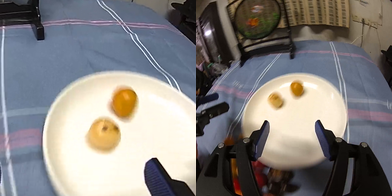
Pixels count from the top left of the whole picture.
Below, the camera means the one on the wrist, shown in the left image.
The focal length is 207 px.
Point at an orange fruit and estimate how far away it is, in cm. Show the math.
Position in the image: (125, 102)
Edge pixels: (120, 118), (127, 87)
Size in pixels = sqrt((127 - 120)**2 + (118 - 87)**2) = 32 px
Physical size ~ 4.3 cm
Depth = focal length * physical size / size in pixels = 207 * 4.3 / 32 = 27.8 cm
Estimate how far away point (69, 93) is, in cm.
27.4
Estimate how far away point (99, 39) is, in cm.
44.1
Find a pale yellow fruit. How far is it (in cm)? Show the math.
Position in the image: (104, 134)
Edge pixels: (95, 150), (113, 120)
Size in pixels = sqrt((113 - 95)**2 + (150 - 120)**2) = 35 px
Physical size ~ 4.2 cm
Depth = focal length * physical size / size in pixels = 207 * 4.2 / 35 = 24.8 cm
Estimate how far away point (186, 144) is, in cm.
27.0
